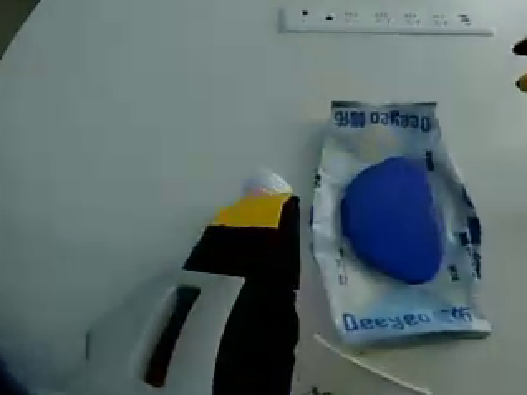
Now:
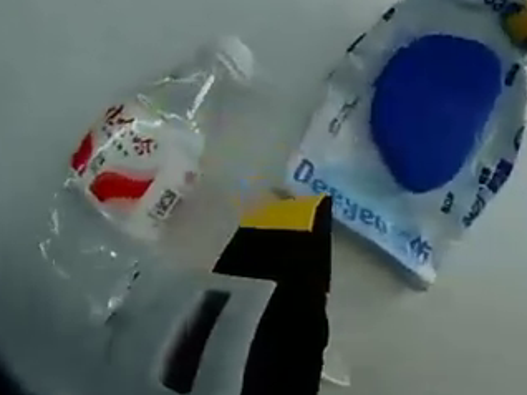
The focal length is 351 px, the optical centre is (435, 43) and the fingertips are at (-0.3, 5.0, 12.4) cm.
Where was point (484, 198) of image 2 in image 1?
[476, 252]
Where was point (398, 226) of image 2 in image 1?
[436, 309]
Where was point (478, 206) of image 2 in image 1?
[476, 260]
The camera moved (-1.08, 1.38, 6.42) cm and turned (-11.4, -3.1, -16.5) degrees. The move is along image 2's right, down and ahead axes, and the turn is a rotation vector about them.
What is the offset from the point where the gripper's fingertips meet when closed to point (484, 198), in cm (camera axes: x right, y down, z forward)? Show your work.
In image 1: (476, 252)
Lens distortion: too large to triangulate
Estimated depth ≈ 21.1 cm
Right of the camera ≈ 3.2 cm
Down from the camera ≈ 10.0 cm
Offset = (right, down, depth) - fingertips = (3.2, 10.0, 21.1) - (-0.3, 5.0, 12.4) = (3.5, 5.0, 8.7) cm
Between the fingers? no
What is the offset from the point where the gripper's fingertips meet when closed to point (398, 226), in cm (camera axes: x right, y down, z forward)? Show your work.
In image 1: (436, 309)
Lens distortion: too large to triangulate
Estimated depth ≈ 17.9 cm
Right of the camera ≈ -2.1 cm
Down from the camera ≈ 10.4 cm
Offset = (right, down, depth) - fingertips = (-2.1, 10.4, 17.9) - (-0.3, 5.0, 12.4) = (-1.8, 5.4, 5.5) cm
Between the fingers? no
